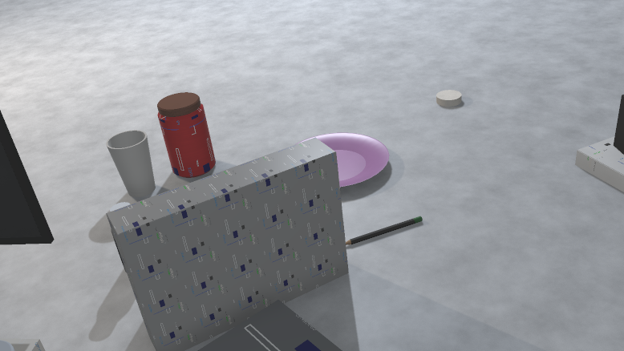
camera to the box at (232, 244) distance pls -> About 75.4 centimetres.
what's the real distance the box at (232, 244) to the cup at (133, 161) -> About 40.7 centimetres.
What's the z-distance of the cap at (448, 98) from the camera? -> About 130.5 centimetres.
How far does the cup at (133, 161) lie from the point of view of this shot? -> About 108.1 centimetres.
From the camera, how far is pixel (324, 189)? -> About 79.1 centimetres.
